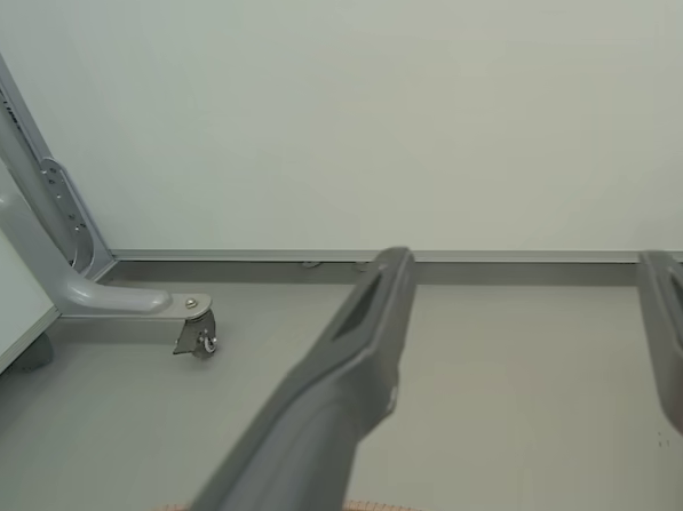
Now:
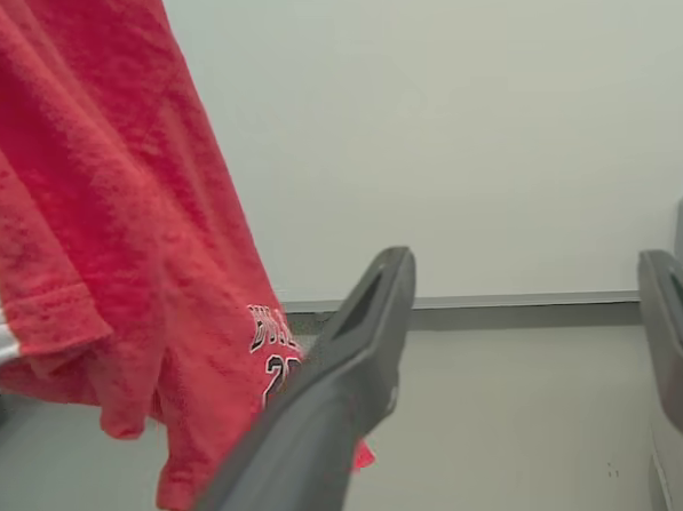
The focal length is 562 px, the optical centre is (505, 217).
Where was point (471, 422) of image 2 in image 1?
[514, 381]
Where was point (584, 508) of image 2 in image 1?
[632, 476]
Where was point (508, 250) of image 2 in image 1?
[557, 204]
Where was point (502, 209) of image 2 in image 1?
[553, 160]
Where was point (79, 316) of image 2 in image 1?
moved
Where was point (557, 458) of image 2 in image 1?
[604, 423]
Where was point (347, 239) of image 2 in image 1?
[388, 187]
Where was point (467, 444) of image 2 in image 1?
[509, 403]
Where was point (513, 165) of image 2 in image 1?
[566, 111]
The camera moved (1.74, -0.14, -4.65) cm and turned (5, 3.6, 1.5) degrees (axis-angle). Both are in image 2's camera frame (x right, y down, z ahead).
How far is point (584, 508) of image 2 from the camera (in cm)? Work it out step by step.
In image 1: (632, 476)
Lens distortion: small
Without the rotation = (632, 476) rotated by (-5, -3.6, -1.5) degrees = (608, 531)
Disparity in x = 608 − 584 = 24 px
Pixels from centre = 608 − 505 = 103 px
Depth = (focal length × move right − pixels from centre × move ahead) / disparity = (562 × 1.74 − 103 × (-4.65)) / 24 = (977.88 − (-478.95)) / 24 = 1456.83 / 24 = 60.7 cm
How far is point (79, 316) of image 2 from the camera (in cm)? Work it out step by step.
In image 1: it moved, so can't triangulate
Estimated depth ≈ 17.4 cm
